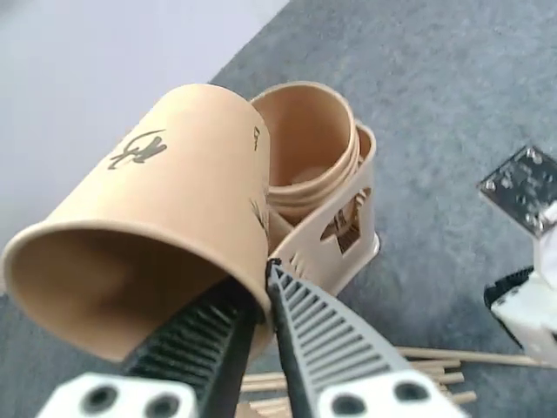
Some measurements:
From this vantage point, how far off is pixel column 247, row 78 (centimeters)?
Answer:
52.2 cm
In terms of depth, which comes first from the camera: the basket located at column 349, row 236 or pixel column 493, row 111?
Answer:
The basket located at column 349, row 236
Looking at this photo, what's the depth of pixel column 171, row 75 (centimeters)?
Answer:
48.8 cm
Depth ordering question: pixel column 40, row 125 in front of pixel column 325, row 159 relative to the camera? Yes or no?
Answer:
No
